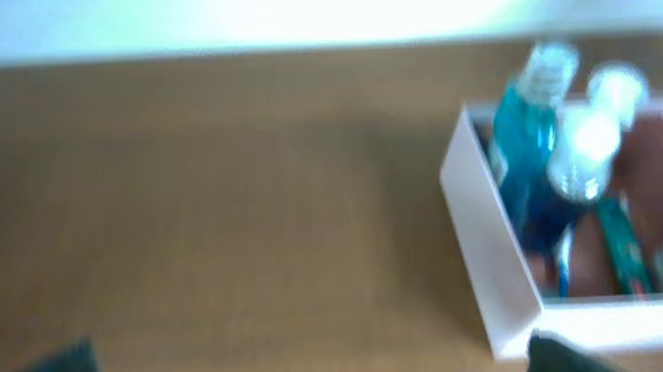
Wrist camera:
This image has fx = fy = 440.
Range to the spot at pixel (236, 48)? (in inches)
23.9 in
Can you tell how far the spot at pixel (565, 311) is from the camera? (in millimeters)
279 mm
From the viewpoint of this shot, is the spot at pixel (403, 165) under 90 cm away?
yep
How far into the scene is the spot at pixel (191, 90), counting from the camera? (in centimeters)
54.9 cm
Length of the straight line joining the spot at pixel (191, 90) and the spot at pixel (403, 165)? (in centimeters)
27.8 cm
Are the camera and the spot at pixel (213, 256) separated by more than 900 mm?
nope
